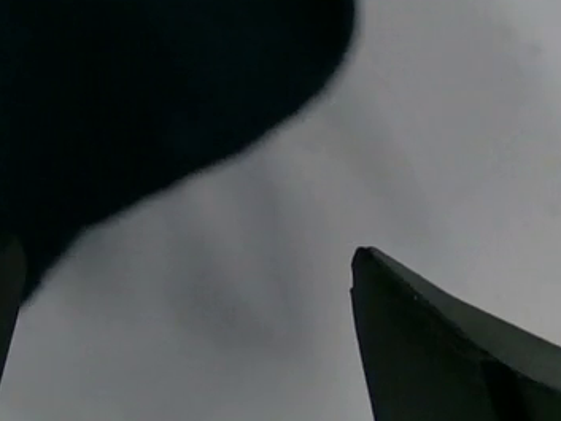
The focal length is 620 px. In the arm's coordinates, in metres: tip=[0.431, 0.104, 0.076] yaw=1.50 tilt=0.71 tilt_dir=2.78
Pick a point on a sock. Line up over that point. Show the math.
Sock: pixel (129, 51)
Spot straight below the gripper: (151, 200)
Error right in the picture ≈ -0.007 m
Error up in the picture ≈ 0.049 m
Picture right, in the arm's axes = (cos(yaw), sin(yaw)) = (cos(1.50), sin(1.50)) = (0.071, 0.997)
Picture up, in the arm's axes = (-sin(yaw), cos(yaw)) = (-0.997, 0.071)
Move = error right × picture right + error up × picture up = -0.007 × (0.071, 0.997) + 0.049 × (-0.997, 0.071) = (-0.049, -0.004) m
Goal = tip + move = (0.431, 0.104) + (-0.049, -0.004) = (0.382, 0.100) m
Distance to move = √((-0.049)² + (-0.004)²) = 0.049 m
Lined up already (within 0.02 m)? 0.049 ≥ 0.02, so no
